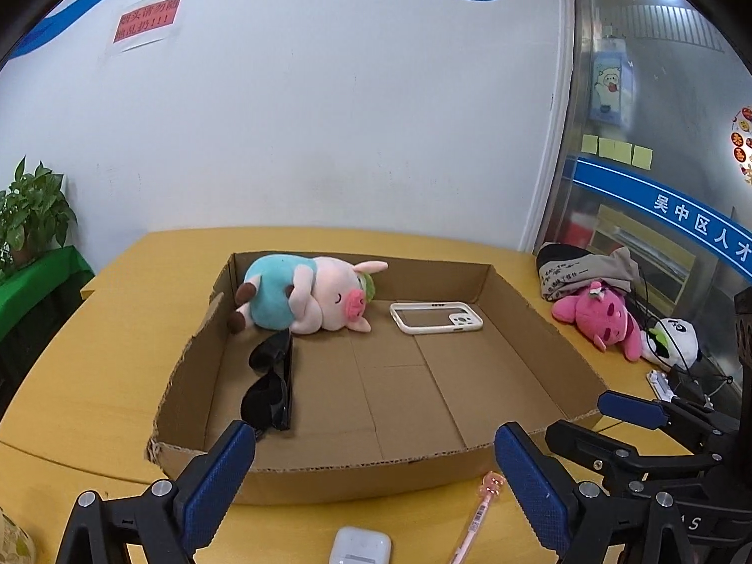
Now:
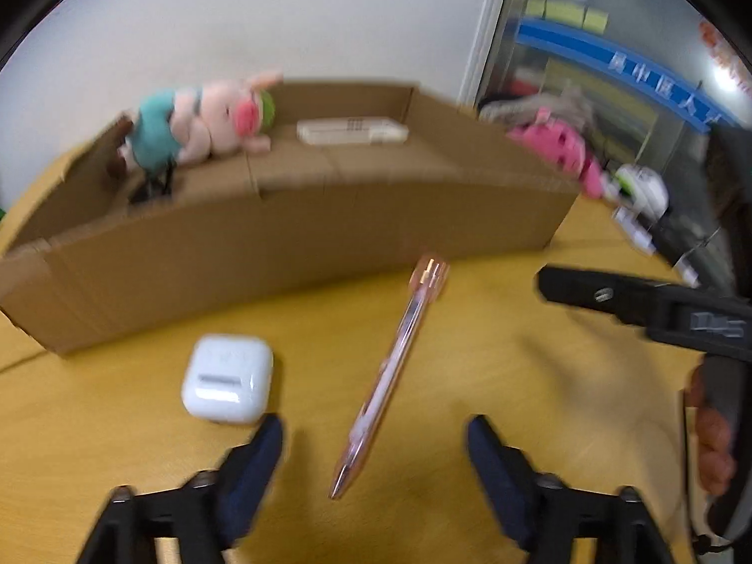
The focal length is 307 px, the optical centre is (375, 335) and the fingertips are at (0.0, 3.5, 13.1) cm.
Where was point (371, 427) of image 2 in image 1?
out of view
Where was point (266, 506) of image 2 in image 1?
out of view
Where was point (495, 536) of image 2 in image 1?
out of view
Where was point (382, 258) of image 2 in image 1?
[464, 477]
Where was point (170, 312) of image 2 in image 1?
[314, 501]
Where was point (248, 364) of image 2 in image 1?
[378, 549]
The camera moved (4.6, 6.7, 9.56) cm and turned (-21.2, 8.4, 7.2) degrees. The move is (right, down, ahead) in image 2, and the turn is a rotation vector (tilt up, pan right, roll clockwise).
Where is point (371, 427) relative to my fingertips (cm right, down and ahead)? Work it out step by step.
In image 1: out of view, so can't triangulate
Depth by eye ≈ 14.2 cm
Right of the camera = (x - centre x) × depth / focal length = (371 - 375) × 14.2 / 307 = -0.2 cm
Down from the camera = (y - centre y) × depth / focal length = (427 - 335) × 14.2 / 307 = 4.3 cm
From the fingertips = (right, down, depth) - fingertips = (-0.2, 4.3, 14.2) - (0.0, 3.5, 13.1) = (-0.2, 0.8, 1.1) cm
Between the fingers? maybe
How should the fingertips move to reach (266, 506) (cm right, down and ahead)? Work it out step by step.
In image 1: out of view, so can't triangulate
Depth by eye ≈ 11.4 cm
Right of the camera ≈ -4.8 cm
Down from the camera ≈ 7.5 cm
From the fingertips = (right, down, depth) - fingertips = (-4.8, 7.5, 11.4) - (0.0, 3.5, 13.1) = (-4.8, 4.0, -1.7) cm
Between the fingers? no
